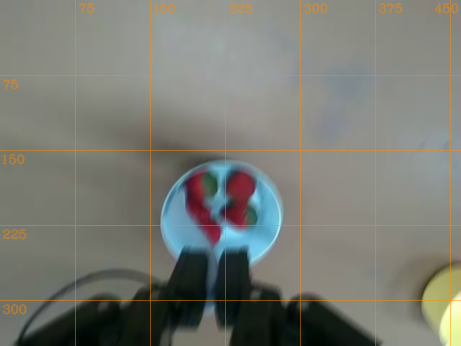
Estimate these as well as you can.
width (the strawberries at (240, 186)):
2.8cm
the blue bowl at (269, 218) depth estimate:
29.9cm
